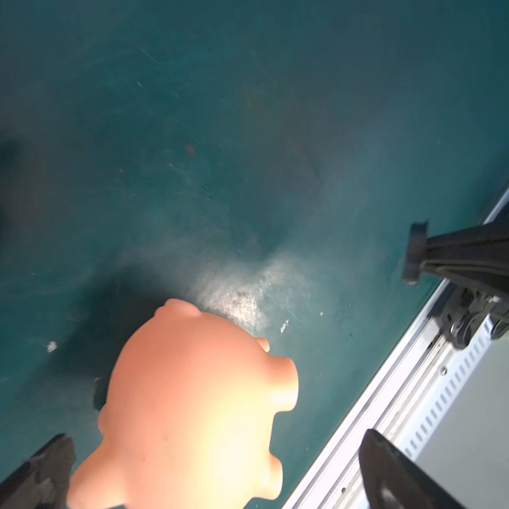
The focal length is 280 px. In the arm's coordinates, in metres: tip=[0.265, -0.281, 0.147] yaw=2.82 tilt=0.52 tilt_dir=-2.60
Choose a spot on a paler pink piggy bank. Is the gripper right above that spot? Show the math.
Paler pink piggy bank: at (200, 387)
Where the gripper would land: (182, 365)
Error right in the image ≈ 0.007 m
Error up in the image ≈ -0.009 m
Image right, in the arm's axes = (cos(yaw), sin(yaw)) = (cos(2.82), sin(2.82)) = (-0.949, 0.316)
Image up, in the arm's axes = (-sin(yaw), cos(yaw)) = (-0.316, -0.949)
Move = error right * image right + error up * image up = 0.007 * (-0.949, 0.316) + (-0.009) * (-0.316, -0.949) = (-0.004, 0.011) m
Goal = tip + move = (0.265, -0.281) + (-0.004, 0.011) = (0.261, -0.270) m
Distance to move = sqrt((-0.004)^2 + 0.011^2) = 0.012 m
Lined up (within 0.02 m)? 0.012 < 0.02, so yes
